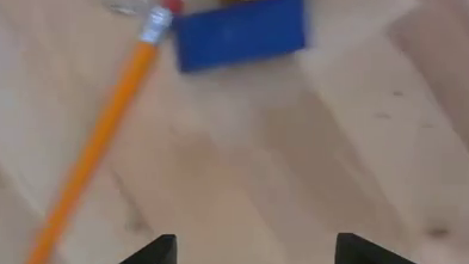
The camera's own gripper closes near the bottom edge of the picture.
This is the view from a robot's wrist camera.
Exercise: find the lateral displacement from the fingertips to the orange pencil.
I'd say 34 millimeters left.
How far must the fingertips go to be at the blue block?
Looks like 79 millimeters.
In the robot's wrist image, does the tool tip move up or down to aim at the orange pencil?
Up in the wrist-cam view.
Given the gripper's current pointing direction, how far ahead of the fingertips is the orange pencil?
Approximately 66 millimeters.
